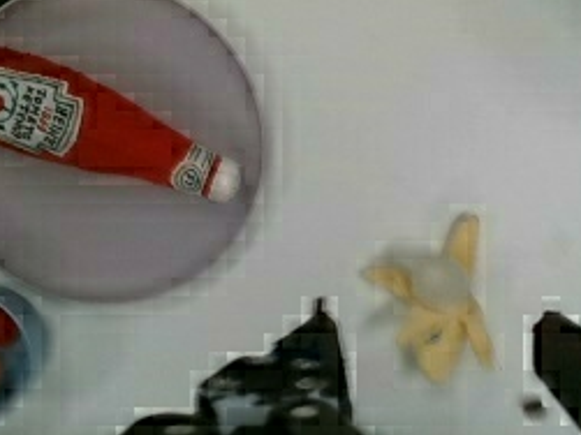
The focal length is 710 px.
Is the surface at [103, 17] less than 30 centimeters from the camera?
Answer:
no
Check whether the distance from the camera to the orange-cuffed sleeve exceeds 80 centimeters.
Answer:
The camera can't see the orange-cuffed sleeve from here.
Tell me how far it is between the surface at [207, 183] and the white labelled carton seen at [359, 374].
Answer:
This image doesn't seem to have a white labelled carton in it.
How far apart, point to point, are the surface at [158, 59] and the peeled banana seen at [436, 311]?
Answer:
about 30.2 centimeters
